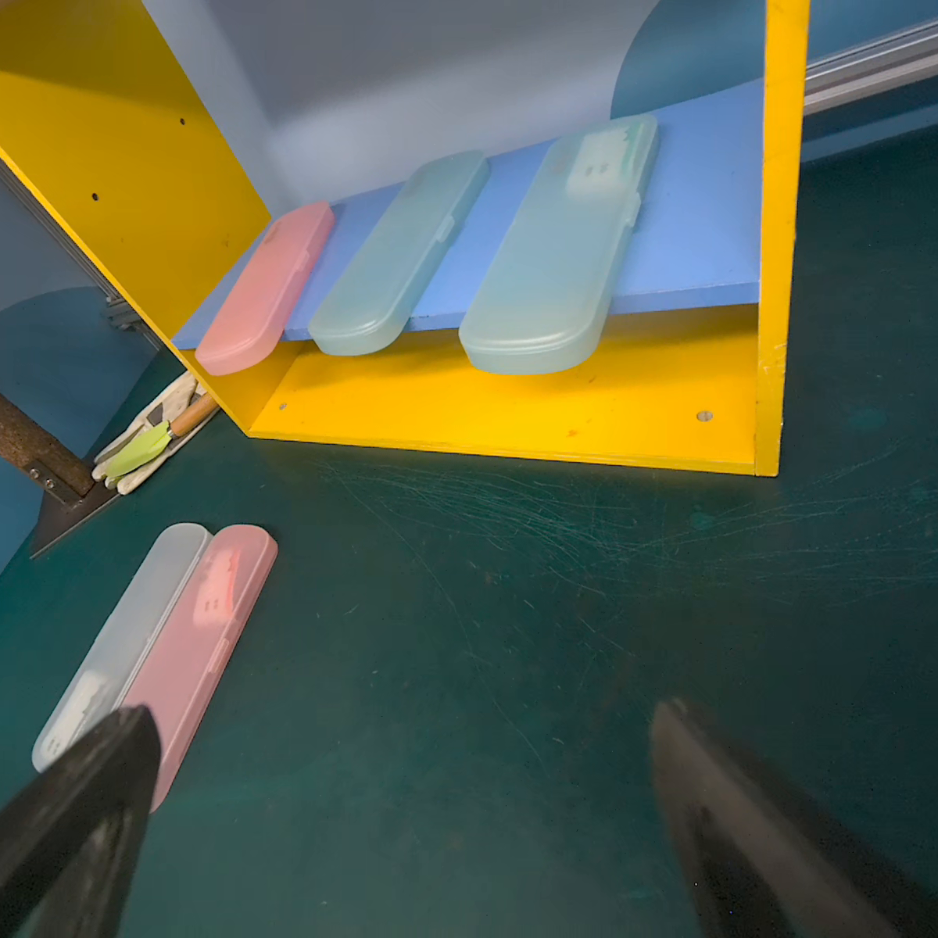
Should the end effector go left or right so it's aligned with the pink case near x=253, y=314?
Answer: Going by the photo, left.
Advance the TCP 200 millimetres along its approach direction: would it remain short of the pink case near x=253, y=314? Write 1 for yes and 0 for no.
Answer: 1
